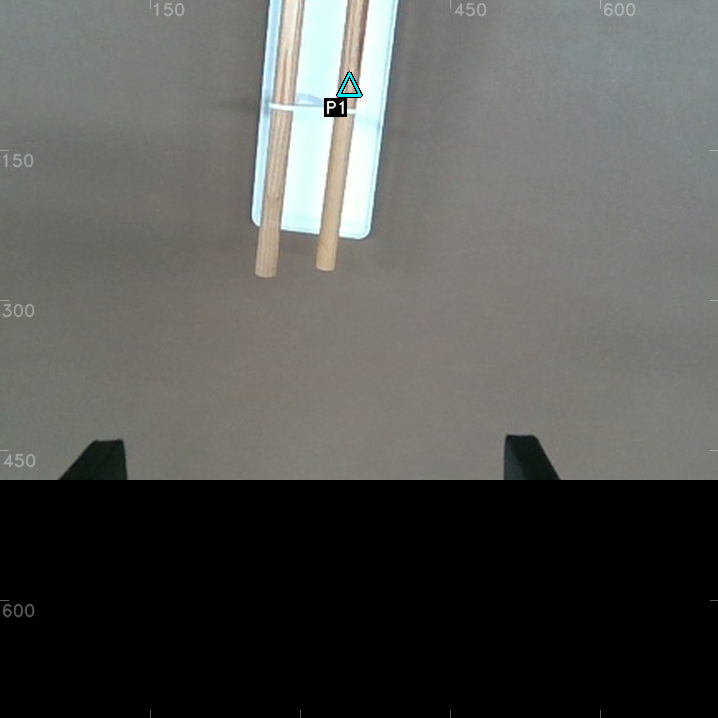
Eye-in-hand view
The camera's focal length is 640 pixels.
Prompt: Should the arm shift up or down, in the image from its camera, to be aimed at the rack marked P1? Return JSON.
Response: {"answer": "up"}

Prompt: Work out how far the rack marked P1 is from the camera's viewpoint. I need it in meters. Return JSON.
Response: {"answer_m": 0.444}

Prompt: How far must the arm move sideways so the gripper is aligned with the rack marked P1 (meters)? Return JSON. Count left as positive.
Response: {"left_m": -0.003}

